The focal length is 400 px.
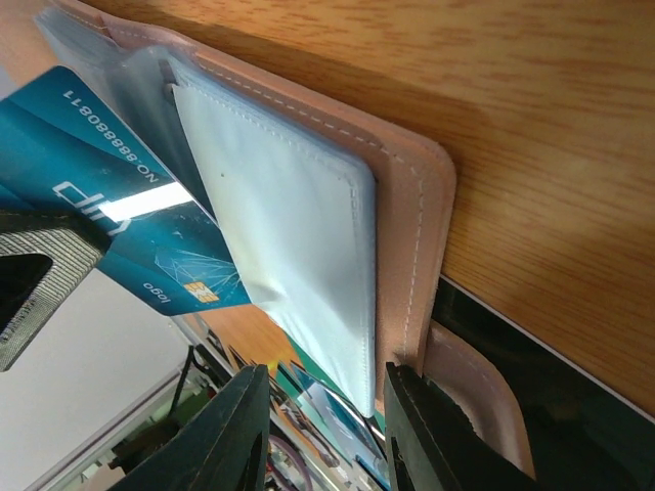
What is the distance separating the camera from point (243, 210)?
0.324 feet

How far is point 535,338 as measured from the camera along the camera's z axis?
6.2 centimetres

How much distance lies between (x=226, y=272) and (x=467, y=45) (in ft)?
0.336

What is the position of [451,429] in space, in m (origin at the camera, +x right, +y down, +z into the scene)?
(0.020, 0.029, 0.063)

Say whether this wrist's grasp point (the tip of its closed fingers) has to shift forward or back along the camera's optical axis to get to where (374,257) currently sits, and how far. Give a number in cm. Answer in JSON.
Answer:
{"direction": "back", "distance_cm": 2.3}

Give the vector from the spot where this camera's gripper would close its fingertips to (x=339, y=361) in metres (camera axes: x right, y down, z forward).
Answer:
(0.003, -0.001, 0.017)

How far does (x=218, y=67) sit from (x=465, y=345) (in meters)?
0.071

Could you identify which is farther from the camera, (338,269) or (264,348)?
(264,348)

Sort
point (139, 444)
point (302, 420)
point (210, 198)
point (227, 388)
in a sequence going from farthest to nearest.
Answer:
point (139, 444) → point (302, 420) → point (210, 198) → point (227, 388)

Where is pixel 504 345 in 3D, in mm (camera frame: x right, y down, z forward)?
(31, 18, 69)

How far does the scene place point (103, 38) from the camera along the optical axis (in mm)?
106

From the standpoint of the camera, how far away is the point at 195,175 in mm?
109

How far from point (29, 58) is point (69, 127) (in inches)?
8.57

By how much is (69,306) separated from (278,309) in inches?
25.38

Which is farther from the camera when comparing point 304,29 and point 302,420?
point 302,420

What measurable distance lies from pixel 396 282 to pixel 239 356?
291mm

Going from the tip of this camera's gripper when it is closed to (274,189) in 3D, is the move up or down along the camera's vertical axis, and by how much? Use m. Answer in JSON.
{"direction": "up", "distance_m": 0.044}

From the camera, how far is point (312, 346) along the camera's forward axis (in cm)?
12.3

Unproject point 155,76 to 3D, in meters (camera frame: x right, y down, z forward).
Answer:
(-0.039, -0.039, 0.092)

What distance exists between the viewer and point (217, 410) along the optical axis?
7.0 cm

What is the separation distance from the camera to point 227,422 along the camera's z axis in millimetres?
66

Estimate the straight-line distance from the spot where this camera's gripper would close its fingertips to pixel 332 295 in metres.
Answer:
0.023

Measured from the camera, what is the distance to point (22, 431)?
0.663 meters

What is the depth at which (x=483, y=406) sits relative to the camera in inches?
3.12

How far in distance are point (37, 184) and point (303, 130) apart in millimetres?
84

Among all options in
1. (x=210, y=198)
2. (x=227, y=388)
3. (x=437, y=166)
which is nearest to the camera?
(x=437, y=166)
